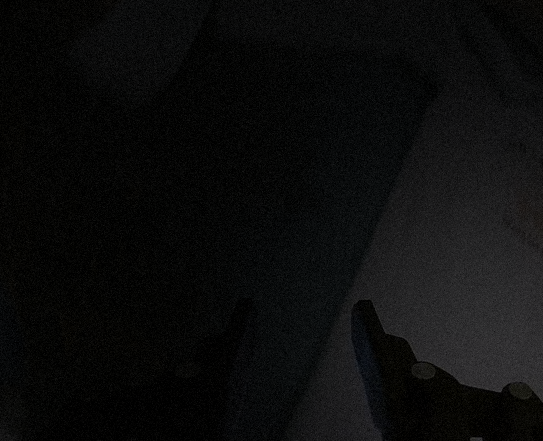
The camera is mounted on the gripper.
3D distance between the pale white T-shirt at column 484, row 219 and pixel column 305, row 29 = 21 centimetres
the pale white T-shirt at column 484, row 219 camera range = 23 centimetres
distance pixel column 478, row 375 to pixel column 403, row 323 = 10 centimetres
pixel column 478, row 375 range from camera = 21 centimetres
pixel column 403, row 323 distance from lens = 20 centimetres
